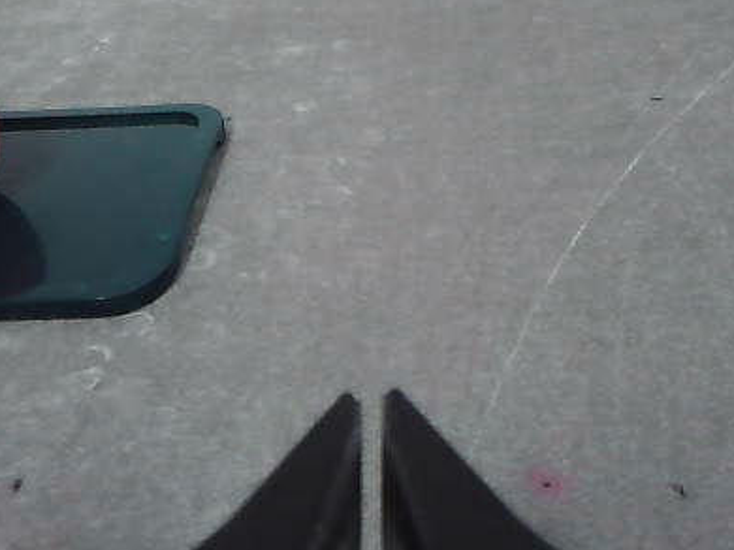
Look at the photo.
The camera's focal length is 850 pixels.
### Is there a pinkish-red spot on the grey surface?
Yes, near the bottom right.

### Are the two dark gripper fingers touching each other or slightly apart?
They are slightly apart, with a narrow gap between them.

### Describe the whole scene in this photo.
A worn grey surface fills most of the view, marked with pale scuffs, a few small dark specks, a pinkish spot and a long, thin, curved light line on the right. Part of a dark teal object with rounded corners and a raised rim comes in from the left edge. Two dark gripper fingers point up from the bottom edge.

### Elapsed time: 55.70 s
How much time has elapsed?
The elapsed time is 55.70 s.

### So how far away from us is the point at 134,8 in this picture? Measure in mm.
~582 mm

